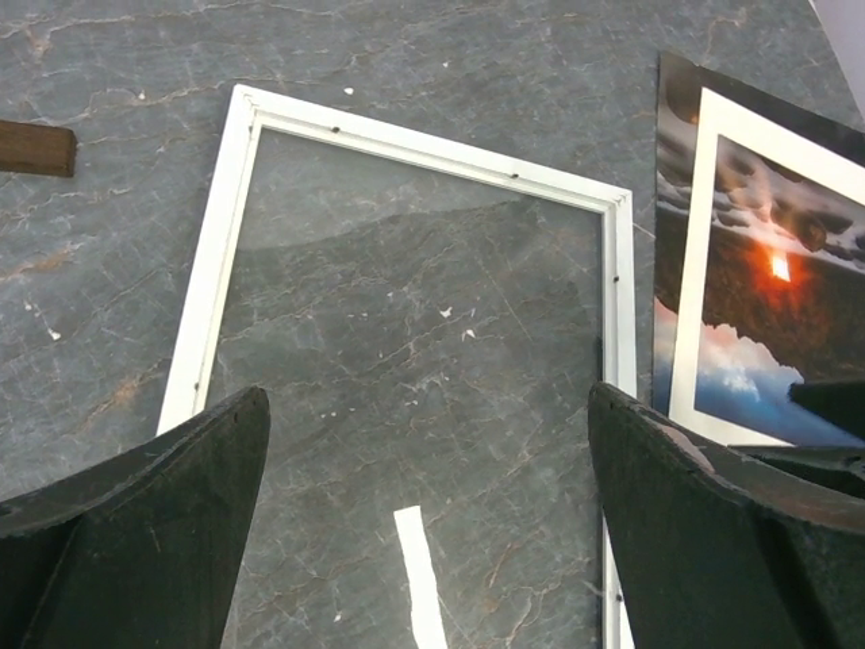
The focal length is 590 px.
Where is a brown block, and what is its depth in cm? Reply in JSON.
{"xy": [18, 148], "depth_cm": 37.6}
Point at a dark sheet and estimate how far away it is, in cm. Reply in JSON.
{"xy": [672, 162], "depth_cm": 57.8}
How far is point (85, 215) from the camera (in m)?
0.39
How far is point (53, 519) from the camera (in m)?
0.07
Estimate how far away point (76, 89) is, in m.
0.41
